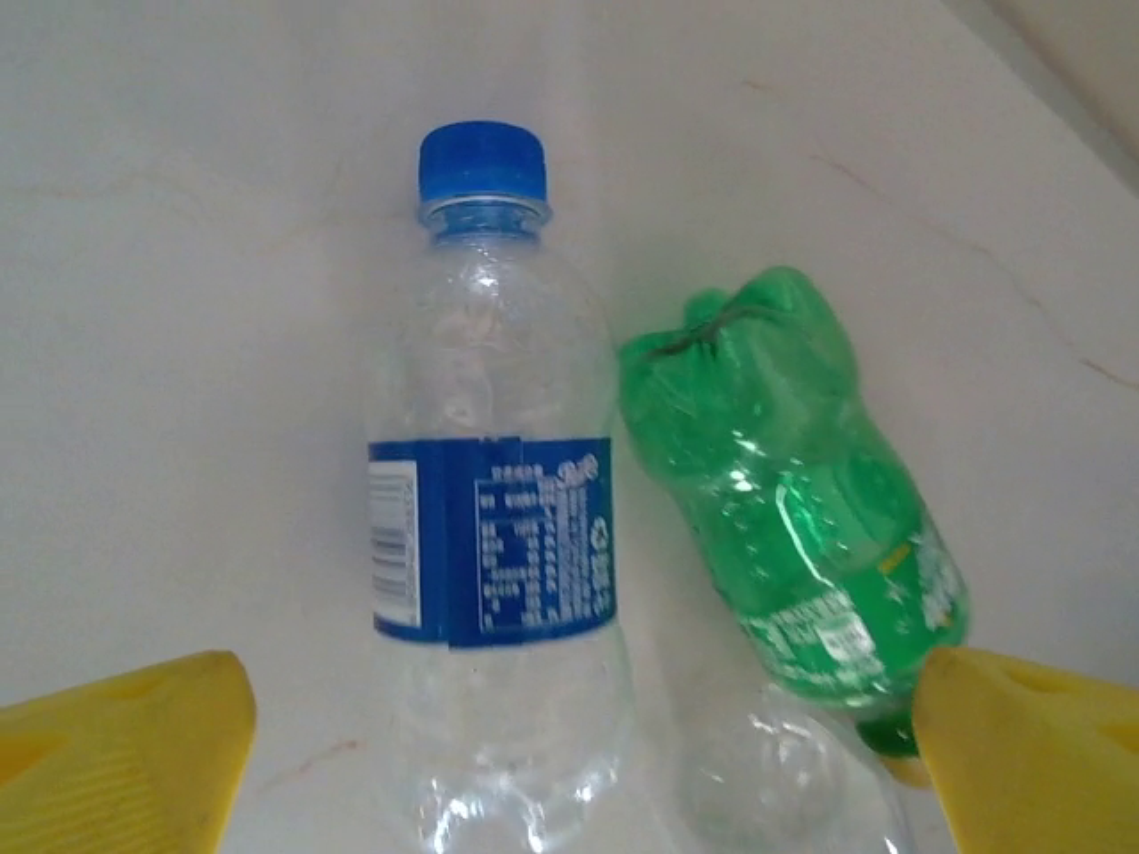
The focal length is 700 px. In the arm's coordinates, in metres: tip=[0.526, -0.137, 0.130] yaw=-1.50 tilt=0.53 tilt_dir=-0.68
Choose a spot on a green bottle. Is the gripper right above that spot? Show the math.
Green bottle: at (832, 568)
Going straight down, the gripper lands at: (493, 590)
Gap right in the image ≈ 0.082 m
Gap up in the image ≈ -0.006 m (as if seen from straight overhead; perspective puts the point's pixel above the landing spot)
Image right, in the arm's axes = (cos(yaw), sin(yaw)) = (cos(-1.50), sin(-1.50)) = (0.071, -0.997)
Image up, in the arm's axes = (-sin(yaw), cos(yaw)) = (0.997, 0.071)
Move = gap right * image right + gap up * image up = 0.082 * (0.071, -0.997) + (-0.006) * (0.997, 0.071) = (0.000, -0.082) m
Target = tip + move = (0.526, -0.137) + (0.000, -0.082) = (0.526, -0.219) m
Distance to move = sqrt(0.000^2 + (-0.082)^2) = 0.082 m
Lined up (within 0.02 m)? 0.082 >= 0.02, so no
